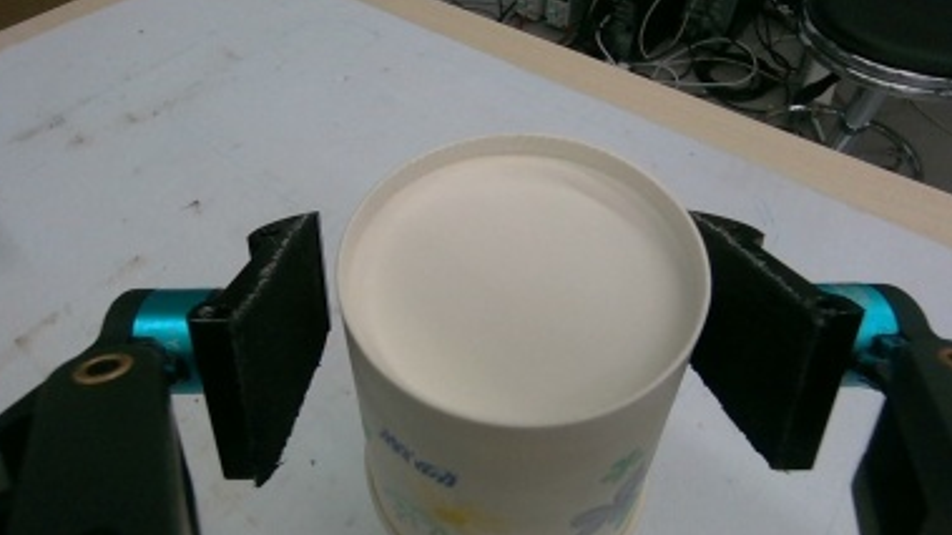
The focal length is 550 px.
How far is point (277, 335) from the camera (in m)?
0.084
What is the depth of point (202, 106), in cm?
41.1
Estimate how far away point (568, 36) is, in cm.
158.4
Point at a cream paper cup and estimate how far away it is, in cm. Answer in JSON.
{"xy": [523, 267], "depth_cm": 9.1}
